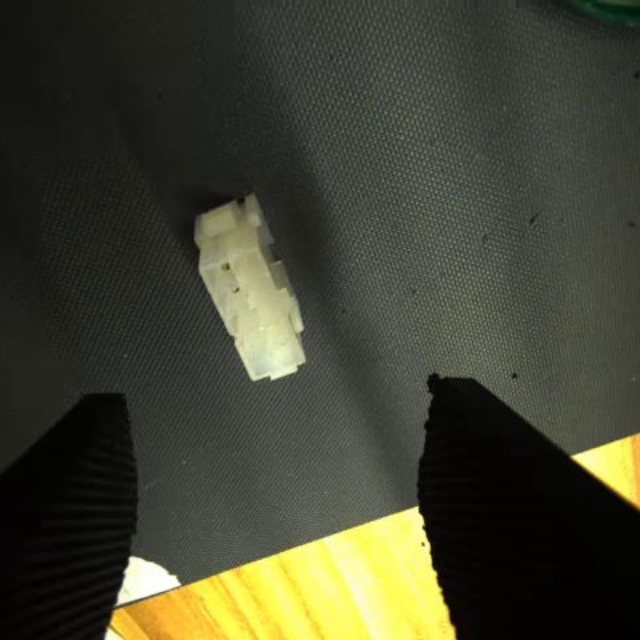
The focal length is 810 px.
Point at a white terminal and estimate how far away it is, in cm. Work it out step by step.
Location: (250, 290)
Opposite edges: (216, 206), (284, 376)
Apparent size = sqrt((284 - 216)^2 + (376 - 206)^2) = 183 px
True size ≈ 3.7 cm
Depth = focal length * true size / apparent size = 810 * 3.7 / 183 = 16.4 cm
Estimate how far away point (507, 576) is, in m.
0.089
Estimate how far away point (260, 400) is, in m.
0.183
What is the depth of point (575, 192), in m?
0.168
